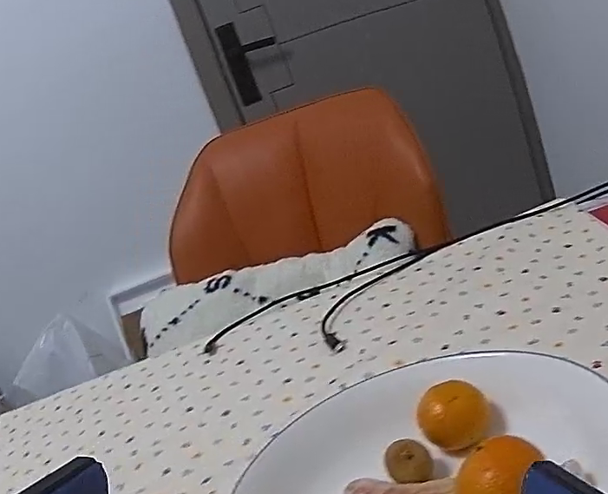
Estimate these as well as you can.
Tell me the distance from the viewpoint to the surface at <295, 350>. 554 mm.
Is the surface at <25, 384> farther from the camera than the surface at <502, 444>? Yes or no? Yes.
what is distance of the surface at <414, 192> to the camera 916 mm.
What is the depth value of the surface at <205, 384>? 558 mm.
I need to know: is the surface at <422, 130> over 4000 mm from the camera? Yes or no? No.
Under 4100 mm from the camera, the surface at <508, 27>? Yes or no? Yes.
